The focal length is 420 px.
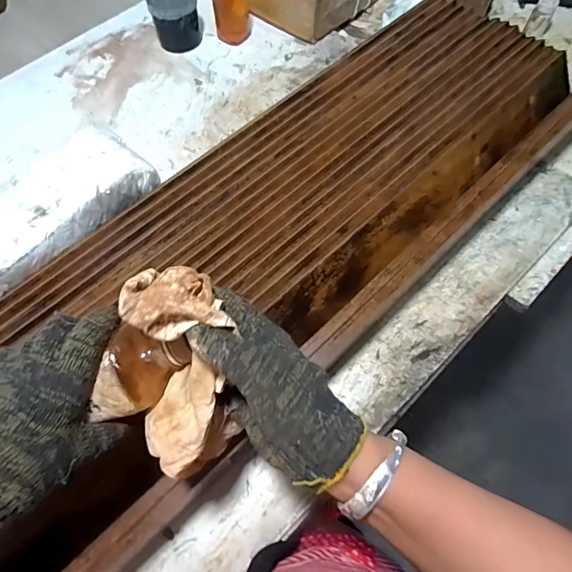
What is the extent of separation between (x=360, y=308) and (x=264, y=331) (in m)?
0.18

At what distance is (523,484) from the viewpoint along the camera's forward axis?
47.25 inches

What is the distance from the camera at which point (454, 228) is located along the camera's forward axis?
477mm

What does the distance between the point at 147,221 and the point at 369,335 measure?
301 mm

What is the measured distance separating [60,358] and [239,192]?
308mm

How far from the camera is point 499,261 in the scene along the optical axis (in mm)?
552

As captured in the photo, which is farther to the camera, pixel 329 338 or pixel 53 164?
pixel 53 164

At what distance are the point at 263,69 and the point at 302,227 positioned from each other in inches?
14.85

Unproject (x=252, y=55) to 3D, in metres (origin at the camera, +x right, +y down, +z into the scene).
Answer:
(-0.060, -0.403, 0.725)

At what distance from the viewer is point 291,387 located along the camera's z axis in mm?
256

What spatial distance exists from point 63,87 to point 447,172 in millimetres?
631

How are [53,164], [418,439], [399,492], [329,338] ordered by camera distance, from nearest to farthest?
1. [399,492]
2. [329,338]
3. [53,164]
4. [418,439]

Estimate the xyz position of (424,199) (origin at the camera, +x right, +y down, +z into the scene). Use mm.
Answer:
(172, -109, 532)

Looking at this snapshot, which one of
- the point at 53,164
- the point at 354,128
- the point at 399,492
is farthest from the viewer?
the point at 354,128

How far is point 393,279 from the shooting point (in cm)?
44.9

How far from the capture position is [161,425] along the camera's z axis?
29.8 centimetres

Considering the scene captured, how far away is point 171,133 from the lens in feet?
2.14

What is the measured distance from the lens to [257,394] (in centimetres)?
25.5

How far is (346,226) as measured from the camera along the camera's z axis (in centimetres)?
49.5

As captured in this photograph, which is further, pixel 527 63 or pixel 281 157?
pixel 527 63

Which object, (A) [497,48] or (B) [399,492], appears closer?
(B) [399,492]

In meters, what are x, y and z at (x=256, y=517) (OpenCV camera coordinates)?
(-0.031, 0.235, 0.440)

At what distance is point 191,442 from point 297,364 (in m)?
0.10
